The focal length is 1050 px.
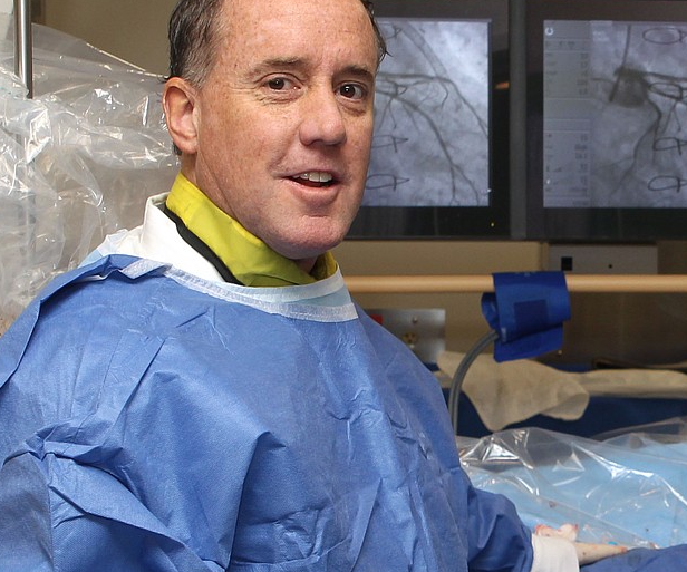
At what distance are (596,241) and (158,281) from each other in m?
1.31

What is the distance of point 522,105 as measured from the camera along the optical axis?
77.1 inches

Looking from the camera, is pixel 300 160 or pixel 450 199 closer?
pixel 300 160

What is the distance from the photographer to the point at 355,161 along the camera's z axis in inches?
35.8

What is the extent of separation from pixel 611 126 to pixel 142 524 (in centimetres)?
151

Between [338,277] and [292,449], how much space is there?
0.76ft

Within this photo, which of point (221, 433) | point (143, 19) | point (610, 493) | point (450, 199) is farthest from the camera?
point (143, 19)

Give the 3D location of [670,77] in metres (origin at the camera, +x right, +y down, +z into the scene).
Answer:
(0.63, -0.40, 2.00)

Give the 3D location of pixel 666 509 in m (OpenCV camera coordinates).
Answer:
(0.45, 0.31, 1.43)

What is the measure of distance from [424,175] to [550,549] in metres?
0.97

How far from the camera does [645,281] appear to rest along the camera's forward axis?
1.71 m

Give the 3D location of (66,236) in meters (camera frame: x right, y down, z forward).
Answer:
(-0.30, -0.05, 1.16)

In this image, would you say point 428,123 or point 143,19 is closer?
point 428,123

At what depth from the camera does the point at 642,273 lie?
200cm

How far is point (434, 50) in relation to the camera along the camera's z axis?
197 centimetres

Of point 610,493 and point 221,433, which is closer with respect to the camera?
point 221,433

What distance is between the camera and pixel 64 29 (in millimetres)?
2421

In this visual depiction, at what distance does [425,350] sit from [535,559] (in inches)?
52.6

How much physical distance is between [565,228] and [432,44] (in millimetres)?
427

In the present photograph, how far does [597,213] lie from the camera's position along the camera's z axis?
1.95 meters

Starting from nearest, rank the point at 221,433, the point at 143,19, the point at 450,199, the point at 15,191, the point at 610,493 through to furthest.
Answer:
1. the point at 221,433
2. the point at 15,191
3. the point at 610,493
4. the point at 450,199
5. the point at 143,19

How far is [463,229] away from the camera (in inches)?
76.7

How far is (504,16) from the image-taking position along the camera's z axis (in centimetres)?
197
